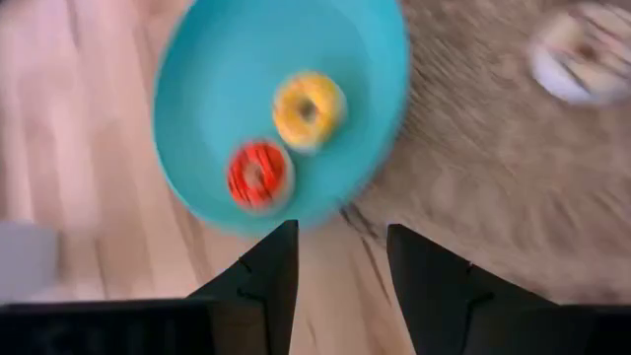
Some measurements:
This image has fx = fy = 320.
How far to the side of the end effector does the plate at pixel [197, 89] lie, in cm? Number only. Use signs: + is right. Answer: -10.5
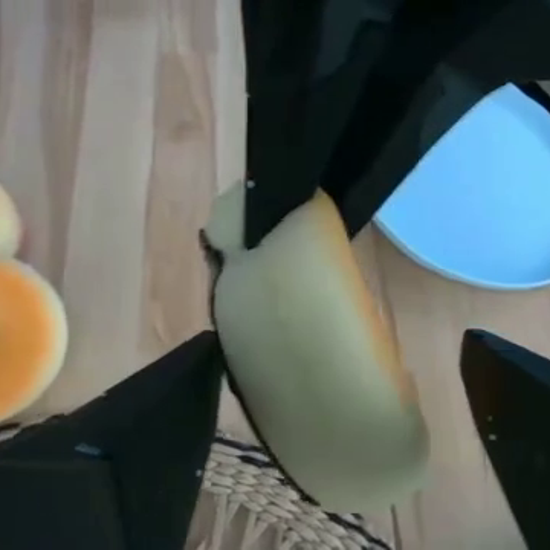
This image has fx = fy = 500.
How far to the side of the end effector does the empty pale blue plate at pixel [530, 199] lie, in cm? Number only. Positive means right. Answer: 14.3
